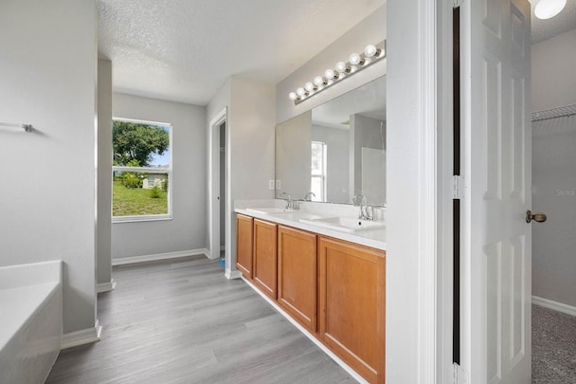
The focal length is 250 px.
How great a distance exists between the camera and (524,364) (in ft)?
4.22

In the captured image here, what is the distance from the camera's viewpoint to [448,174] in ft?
3.12

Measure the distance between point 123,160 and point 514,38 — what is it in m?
4.37

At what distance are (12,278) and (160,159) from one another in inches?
103

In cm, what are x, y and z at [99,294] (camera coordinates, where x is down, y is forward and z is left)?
(108, 264, 200)

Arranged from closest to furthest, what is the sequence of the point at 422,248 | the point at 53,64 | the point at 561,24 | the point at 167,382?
1. the point at 422,248
2. the point at 167,382
3. the point at 53,64
4. the point at 561,24

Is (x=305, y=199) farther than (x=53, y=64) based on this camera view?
Yes

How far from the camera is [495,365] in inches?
43.1

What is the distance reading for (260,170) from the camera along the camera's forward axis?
3282 millimetres

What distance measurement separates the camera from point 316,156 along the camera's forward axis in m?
2.66

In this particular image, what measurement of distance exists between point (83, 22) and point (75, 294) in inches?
77.3

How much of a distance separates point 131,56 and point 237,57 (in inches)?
44.0

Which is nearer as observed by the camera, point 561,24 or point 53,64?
point 53,64

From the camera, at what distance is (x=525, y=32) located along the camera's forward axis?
4.30 ft

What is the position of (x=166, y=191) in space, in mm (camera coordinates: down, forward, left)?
(-15, 4058, 1978)

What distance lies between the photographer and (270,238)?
7.46ft

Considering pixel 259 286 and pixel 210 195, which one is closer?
pixel 259 286

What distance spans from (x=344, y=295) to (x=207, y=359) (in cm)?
101

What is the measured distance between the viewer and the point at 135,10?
198 centimetres

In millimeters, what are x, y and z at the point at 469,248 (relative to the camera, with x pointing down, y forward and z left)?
(221, 974, -703)

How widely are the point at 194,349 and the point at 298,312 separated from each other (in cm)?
77

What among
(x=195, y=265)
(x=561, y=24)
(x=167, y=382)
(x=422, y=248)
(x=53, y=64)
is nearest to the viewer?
(x=422, y=248)

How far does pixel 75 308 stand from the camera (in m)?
1.80
